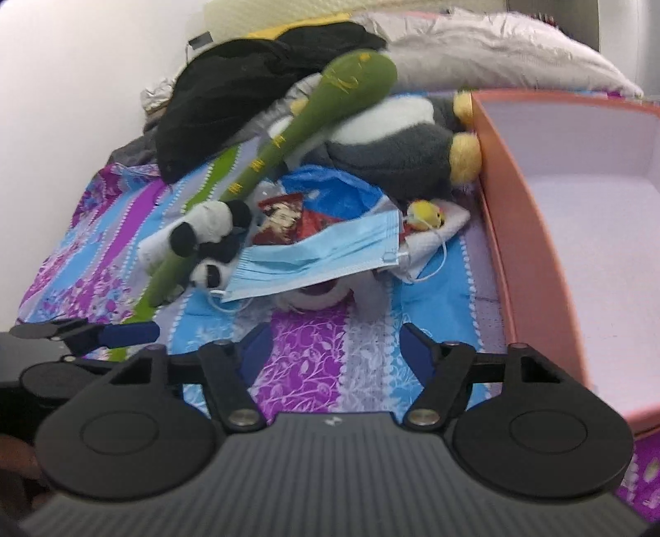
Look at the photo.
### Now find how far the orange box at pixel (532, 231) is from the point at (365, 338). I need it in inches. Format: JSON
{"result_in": 6.2}

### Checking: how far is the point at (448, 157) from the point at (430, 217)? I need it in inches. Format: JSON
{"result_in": 2.5}

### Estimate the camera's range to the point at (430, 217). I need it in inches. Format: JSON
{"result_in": 11.7}

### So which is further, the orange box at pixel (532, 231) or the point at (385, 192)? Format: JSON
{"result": "point at (385, 192)"}

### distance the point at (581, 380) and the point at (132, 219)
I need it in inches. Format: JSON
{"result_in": 28.0}

